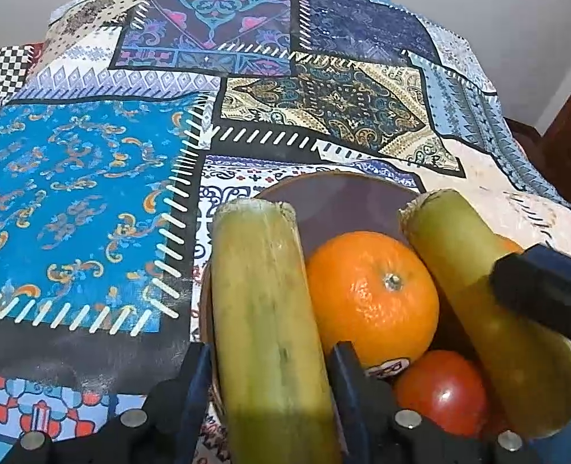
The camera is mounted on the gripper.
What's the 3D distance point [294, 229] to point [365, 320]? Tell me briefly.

The 3D distance between point [294, 229] and point [365, 320] comes to 4.4cm.

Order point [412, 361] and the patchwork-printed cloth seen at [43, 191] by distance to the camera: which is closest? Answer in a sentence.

Between the patchwork-printed cloth seen at [43, 191] and point [412, 361], the nearer to the camera turns out to be point [412, 361].

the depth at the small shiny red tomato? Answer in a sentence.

The small shiny red tomato has a depth from the camera of 10.9cm.

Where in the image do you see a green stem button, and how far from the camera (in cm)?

[393, 282], 12.9cm

